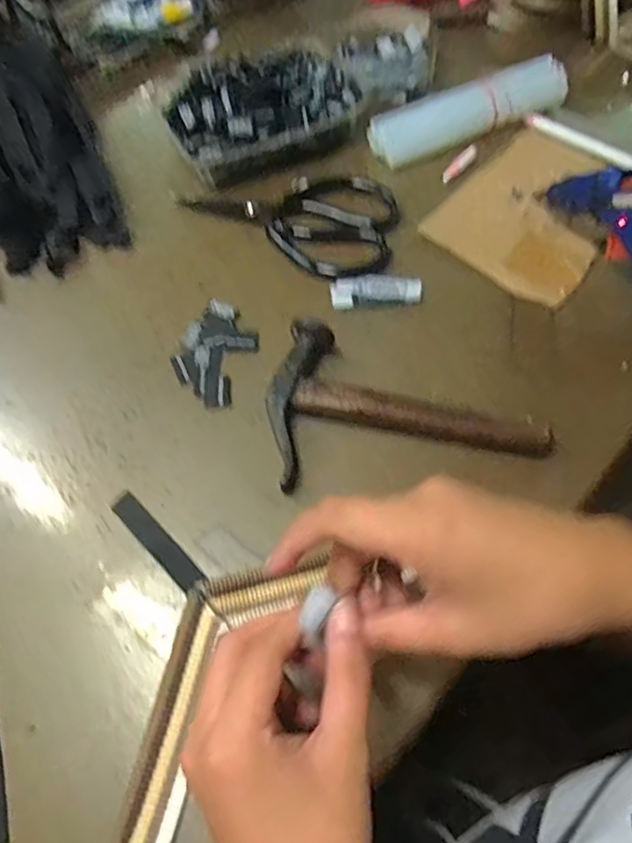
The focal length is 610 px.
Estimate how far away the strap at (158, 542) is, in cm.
37.9
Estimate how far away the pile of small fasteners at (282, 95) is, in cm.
54.5
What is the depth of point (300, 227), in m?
0.487
